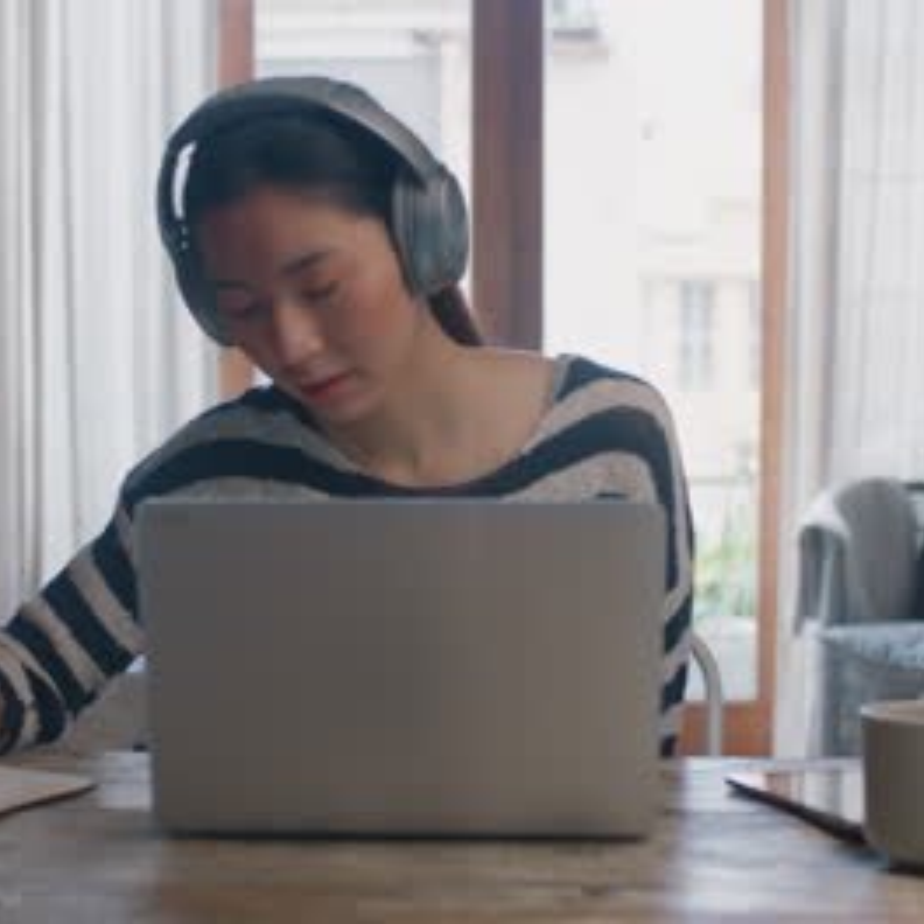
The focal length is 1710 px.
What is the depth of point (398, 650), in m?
0.99
